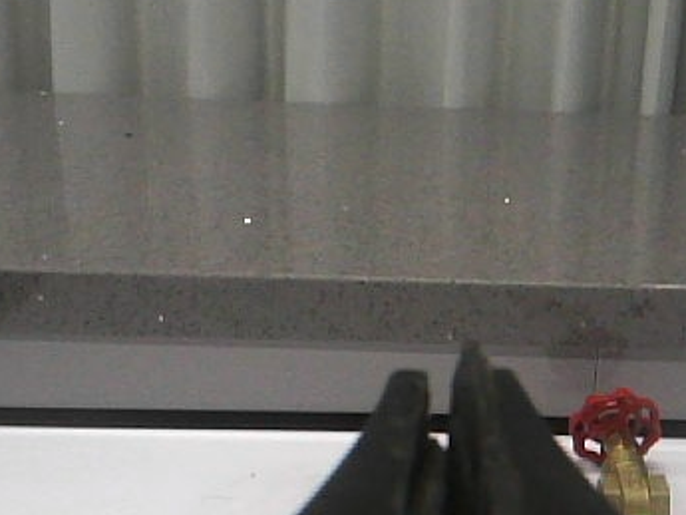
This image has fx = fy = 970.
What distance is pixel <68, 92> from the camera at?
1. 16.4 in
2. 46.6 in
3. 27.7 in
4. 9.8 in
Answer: 2
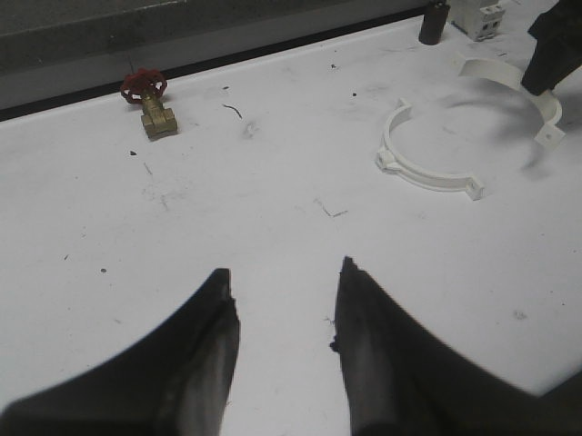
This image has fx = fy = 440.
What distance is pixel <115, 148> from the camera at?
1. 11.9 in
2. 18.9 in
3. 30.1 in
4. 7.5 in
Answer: 2
